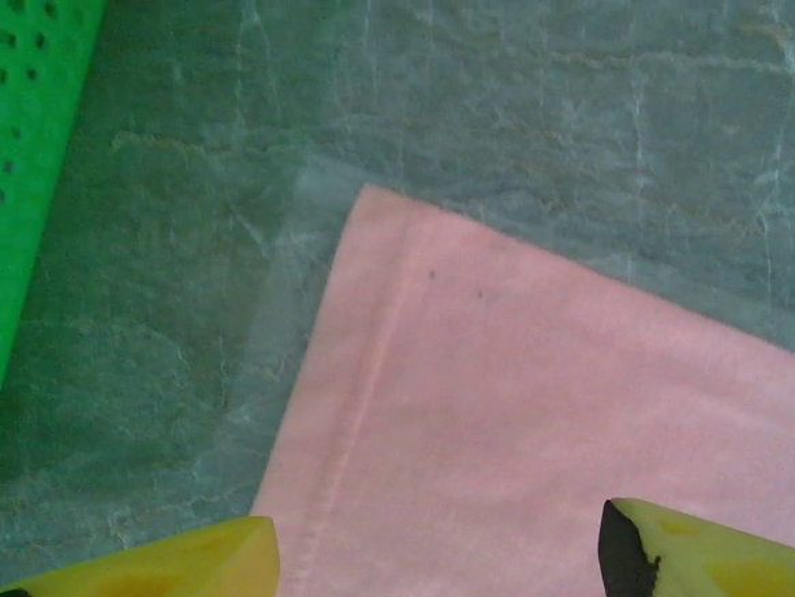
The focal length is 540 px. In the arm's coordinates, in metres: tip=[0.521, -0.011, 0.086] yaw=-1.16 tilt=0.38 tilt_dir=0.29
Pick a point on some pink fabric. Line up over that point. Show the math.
Pink fabric: pixel (489, 388)
Spot straight below the gripper: (428, 427)
Offset right in the picture: about 0.019 m
Offset up in the picture: about 0.011 m
Picture right, in the arm's axes = (cos(yaw), sin(yaw)) = (cos(-1.16), sin(-1.16)) = (0.399, -0.917)
Picture up, in the arm's axes = (-sin(yaw), cos(yaw)) = (0.917, 0.399)
Move = offset right * picture right + offset up * picture up = 0.019 * (0.399, -0.917) + 0.011 * (0.917, 0.399) = (0.018, -0.013) m
Goal = tip + move = (0.521, -0.011) + (0.018, -0.013) = (0.539, -0.024) m
Length of the move = sqrt(0.018^2 + (-0.013)^2) = 0.022 m
Lined up before moving (within 0.02 m)? 0.022 >= 0.02, so no
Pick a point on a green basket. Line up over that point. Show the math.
Green basket: pixel (47, 34)
Spot straight below the gripper: (428, 427)
Offset right in the picture: about -0.089 m
Offset up in the picture: about 0.103 m
Picture right, in the arm's axes = (cos(yaw), sin(yaw)) = (cos(-1.16), sin(-1.16)) = (0.399, -0.917)
Picture up, in the arm's axes = (-sin(yaw), cos(yaw)) = (0.917, 0.399)
Move = offset right * picture right + offset up * picture up = -0.089 * (0.399, -0.917) + 0.103 * (0.917, 0.399) = (0.059, 0.123) m
Goal = tip + move = (0.521, -0.011) + (0.059, 0.123) = (0.580, 0.112) m
Length of the move = sqrt(0.059^2 + 0.123^2) = 0.136 m
Lined up before moving (within 0.02 m)? 0.136 >= 0.02, so no
